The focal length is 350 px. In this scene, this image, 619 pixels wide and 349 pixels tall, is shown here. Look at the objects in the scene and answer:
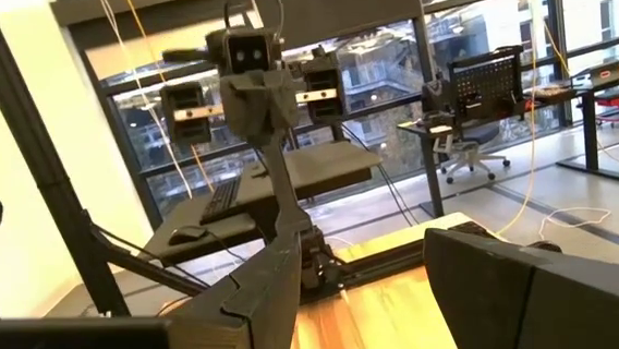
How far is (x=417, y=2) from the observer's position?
3465 millimetres

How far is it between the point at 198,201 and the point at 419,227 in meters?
0.914

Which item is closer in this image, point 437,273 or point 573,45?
point 437,273

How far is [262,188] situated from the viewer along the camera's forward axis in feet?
3.698

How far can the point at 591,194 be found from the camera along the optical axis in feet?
8.068

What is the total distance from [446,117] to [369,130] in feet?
3.989

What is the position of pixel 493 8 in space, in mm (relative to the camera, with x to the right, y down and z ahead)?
(1954, -1770, 3625)

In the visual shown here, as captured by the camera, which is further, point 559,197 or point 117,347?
point 559,197

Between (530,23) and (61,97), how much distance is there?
15.187 ft

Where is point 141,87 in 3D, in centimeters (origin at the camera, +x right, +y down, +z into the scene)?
(-157.3, -81.1, 339.5)

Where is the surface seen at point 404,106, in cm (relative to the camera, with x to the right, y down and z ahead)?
(99.5, -70.8, 361.2)

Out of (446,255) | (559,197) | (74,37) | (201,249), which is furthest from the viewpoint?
(74,37)

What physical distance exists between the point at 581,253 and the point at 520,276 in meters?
2.388

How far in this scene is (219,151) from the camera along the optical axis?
356.5cm

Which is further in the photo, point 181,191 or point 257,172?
point 181,191

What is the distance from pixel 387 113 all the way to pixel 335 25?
1.008 metres

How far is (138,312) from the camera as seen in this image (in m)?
2.563

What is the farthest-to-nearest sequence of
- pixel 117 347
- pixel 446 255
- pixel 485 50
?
pixel 485 50
pixel 446 255
pixel 117 347

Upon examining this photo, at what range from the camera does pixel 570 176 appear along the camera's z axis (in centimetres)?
284.3

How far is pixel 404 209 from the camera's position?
3.060 metres

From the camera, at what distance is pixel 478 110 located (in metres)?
2.195

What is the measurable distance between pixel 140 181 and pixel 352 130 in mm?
2172

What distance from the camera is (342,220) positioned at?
10.499ft
